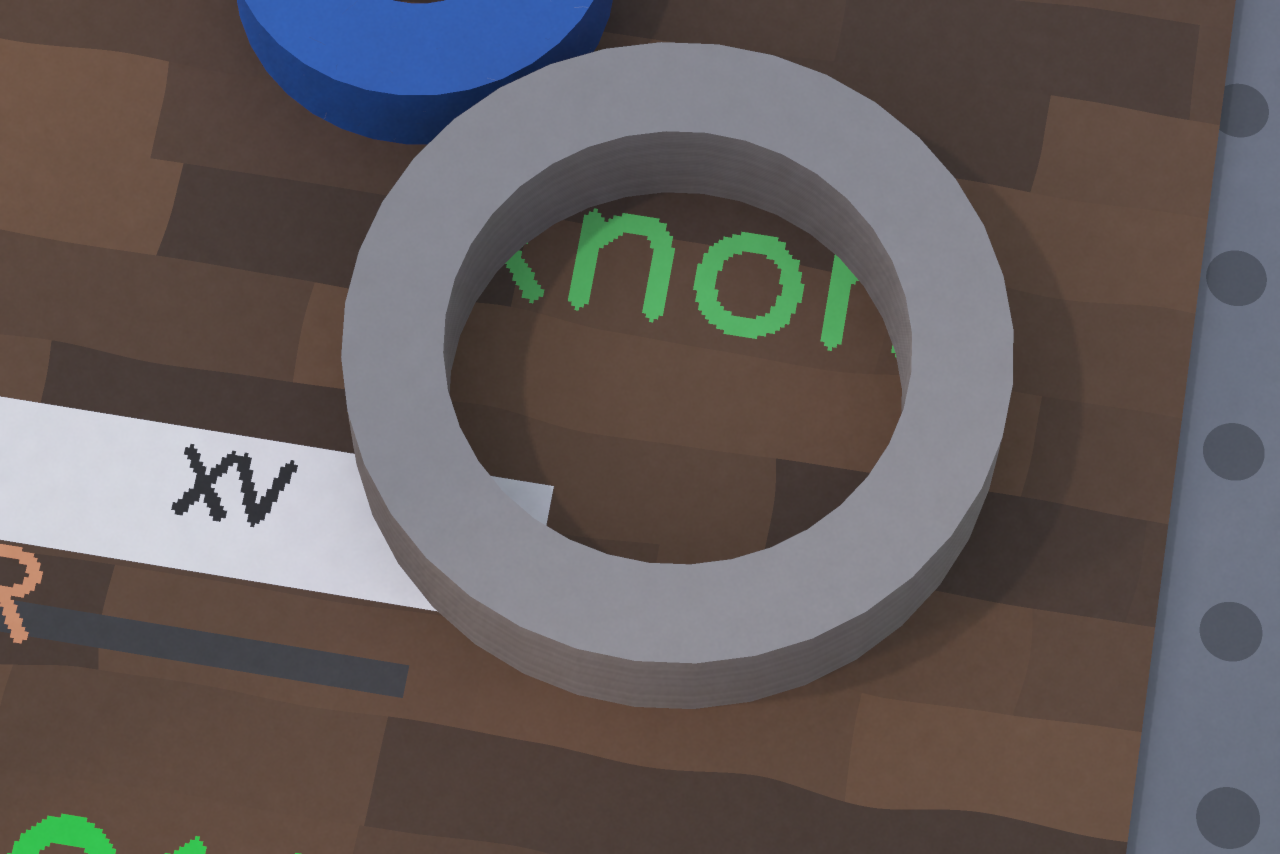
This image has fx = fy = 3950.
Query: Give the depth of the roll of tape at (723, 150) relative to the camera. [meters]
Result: 0.657 m from the camera.
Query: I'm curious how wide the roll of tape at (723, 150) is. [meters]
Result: Around 0.108 m, I'd say.
